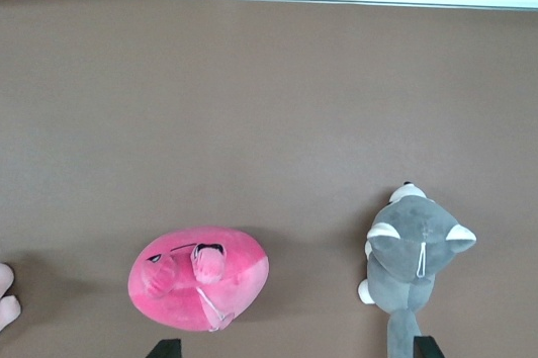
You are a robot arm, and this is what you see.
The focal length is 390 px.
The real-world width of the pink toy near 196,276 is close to 18 cm.
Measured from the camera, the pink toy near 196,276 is 45 cm away.
